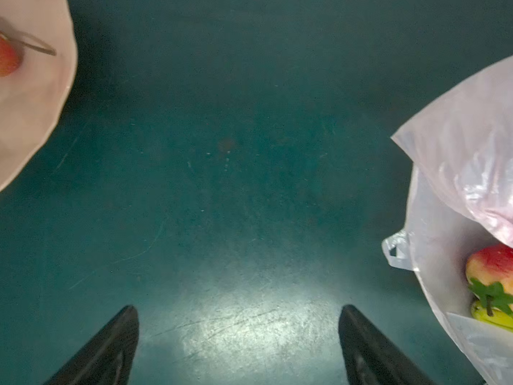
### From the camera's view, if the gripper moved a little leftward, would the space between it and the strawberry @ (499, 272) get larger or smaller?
Larger

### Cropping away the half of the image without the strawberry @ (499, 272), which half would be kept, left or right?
Right

